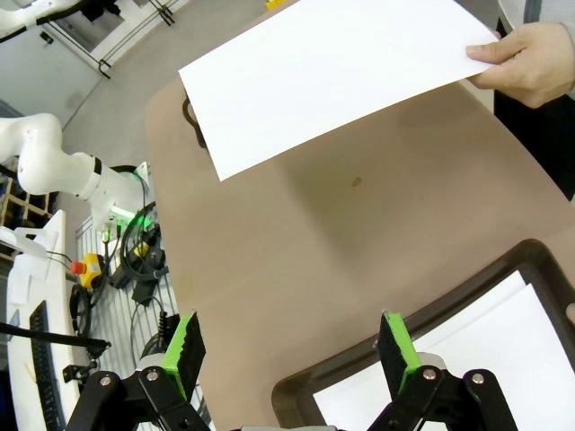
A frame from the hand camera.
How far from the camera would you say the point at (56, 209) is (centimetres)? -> 271.0
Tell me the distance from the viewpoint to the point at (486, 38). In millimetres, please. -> 246
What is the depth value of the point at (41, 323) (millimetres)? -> 826
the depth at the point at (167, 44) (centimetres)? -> 301.9
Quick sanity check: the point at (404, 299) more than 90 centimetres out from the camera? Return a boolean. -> false
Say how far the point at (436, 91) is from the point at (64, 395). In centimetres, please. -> 115.5
